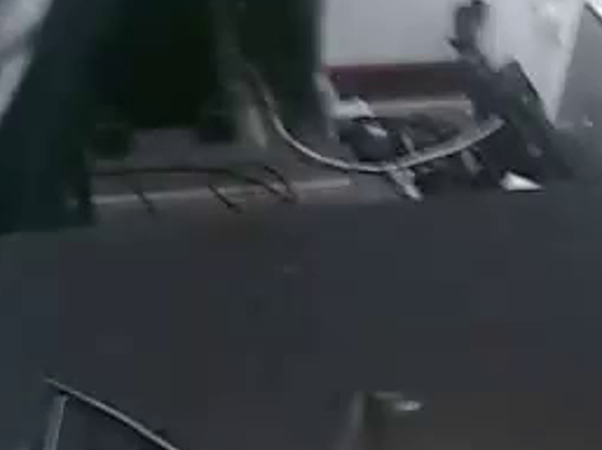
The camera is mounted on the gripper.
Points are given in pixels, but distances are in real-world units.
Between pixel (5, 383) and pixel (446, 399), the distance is 6.1 in.
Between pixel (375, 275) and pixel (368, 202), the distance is 1.9 in.
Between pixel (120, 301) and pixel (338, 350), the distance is 3.4 in.
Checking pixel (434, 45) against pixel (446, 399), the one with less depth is pixel (446, 399).
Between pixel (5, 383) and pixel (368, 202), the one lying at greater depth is pixel (368, 202).
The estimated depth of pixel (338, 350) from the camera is 15.9 in.
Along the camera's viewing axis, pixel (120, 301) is 16.7 in out.
